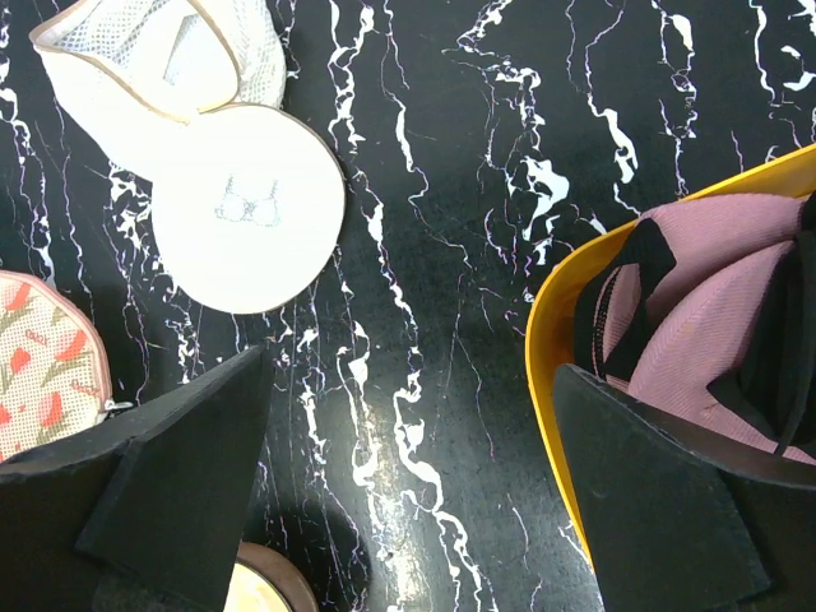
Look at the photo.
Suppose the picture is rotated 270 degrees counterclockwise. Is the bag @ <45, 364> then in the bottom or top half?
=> top
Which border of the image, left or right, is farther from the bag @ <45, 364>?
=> right
